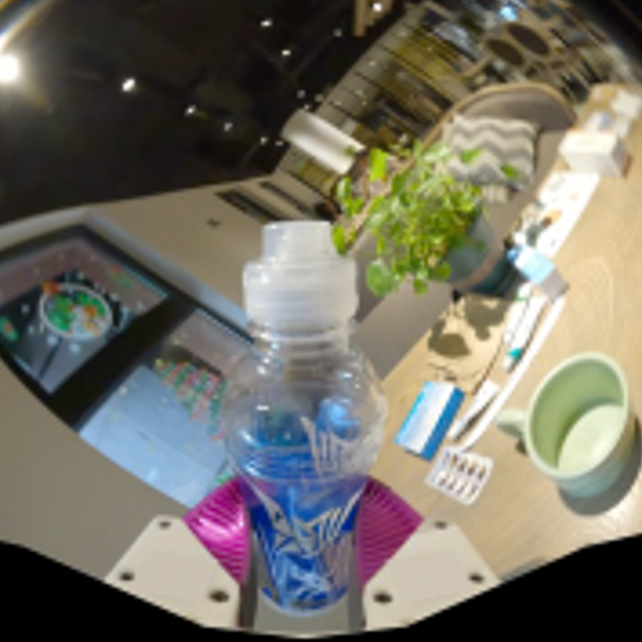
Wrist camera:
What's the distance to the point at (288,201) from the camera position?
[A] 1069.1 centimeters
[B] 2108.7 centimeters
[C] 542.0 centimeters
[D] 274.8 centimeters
[C]
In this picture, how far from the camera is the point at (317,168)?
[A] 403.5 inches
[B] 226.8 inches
[B]
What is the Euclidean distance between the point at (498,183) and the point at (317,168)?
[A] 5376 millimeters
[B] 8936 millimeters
[A]
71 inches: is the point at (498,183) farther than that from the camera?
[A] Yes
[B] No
[B]
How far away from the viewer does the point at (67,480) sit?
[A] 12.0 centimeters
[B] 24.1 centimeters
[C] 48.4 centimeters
[C]
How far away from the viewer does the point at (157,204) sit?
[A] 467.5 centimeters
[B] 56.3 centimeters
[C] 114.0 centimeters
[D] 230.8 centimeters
[D]
